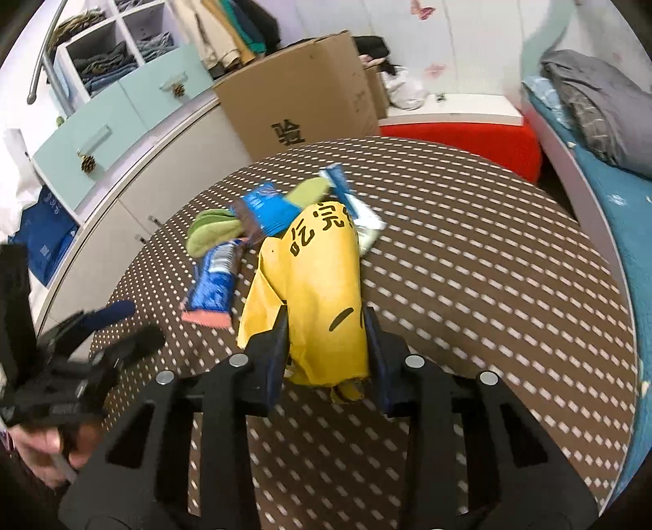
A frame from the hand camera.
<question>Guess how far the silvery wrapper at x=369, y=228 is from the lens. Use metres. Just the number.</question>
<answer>0.177</answer>
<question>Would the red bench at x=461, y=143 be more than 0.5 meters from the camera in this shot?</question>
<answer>Yes.</answer>
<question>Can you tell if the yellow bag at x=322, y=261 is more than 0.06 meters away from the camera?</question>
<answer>Yes.</answer>
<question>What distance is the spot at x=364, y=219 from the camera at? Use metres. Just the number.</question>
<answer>0.182</answer>
